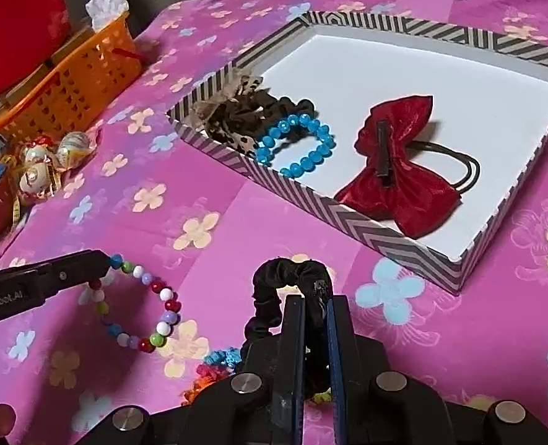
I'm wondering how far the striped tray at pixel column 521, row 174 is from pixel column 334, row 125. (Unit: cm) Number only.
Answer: 17.5
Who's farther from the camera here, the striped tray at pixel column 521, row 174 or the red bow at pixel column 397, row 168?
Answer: red bow
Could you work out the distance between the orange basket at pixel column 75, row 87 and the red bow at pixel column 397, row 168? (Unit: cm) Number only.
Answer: 53.9
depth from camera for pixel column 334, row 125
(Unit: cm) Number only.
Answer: 31.8
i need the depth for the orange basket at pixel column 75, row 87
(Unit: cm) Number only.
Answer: 53.6
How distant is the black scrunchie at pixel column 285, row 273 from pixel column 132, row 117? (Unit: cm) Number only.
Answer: 41.7
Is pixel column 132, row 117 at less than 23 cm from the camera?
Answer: No
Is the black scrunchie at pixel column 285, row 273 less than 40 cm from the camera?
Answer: Yes
